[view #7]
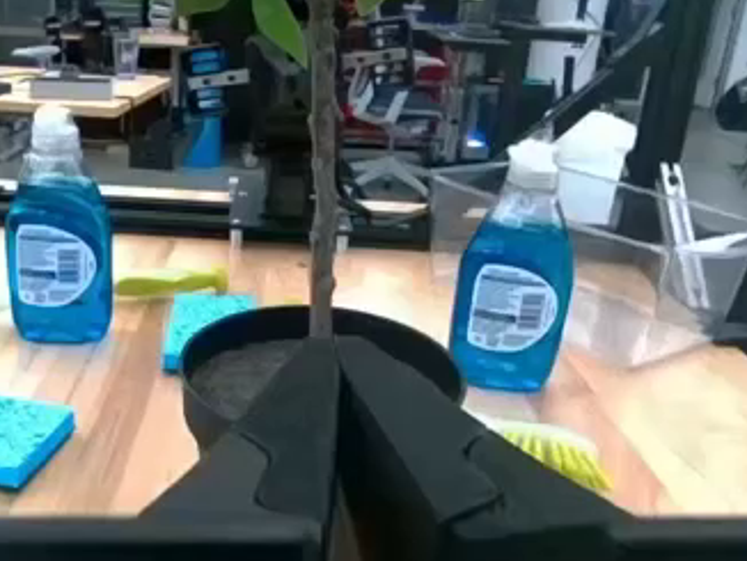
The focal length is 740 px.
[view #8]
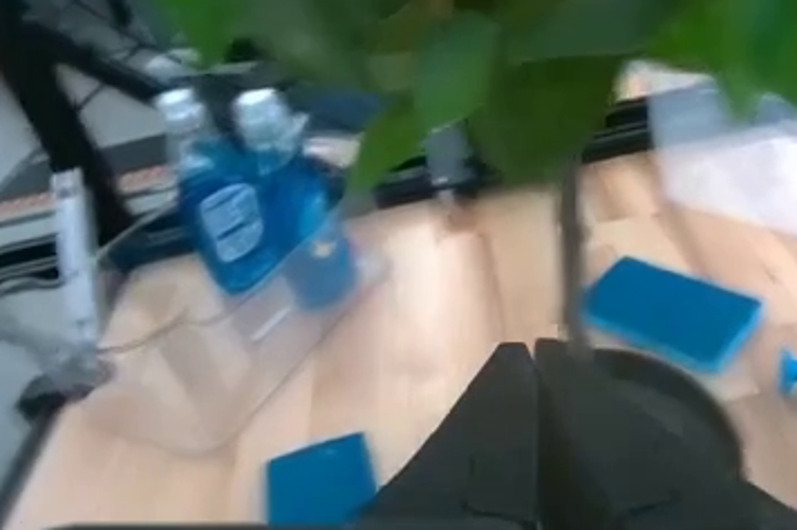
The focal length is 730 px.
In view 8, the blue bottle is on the left.
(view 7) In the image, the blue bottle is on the right.
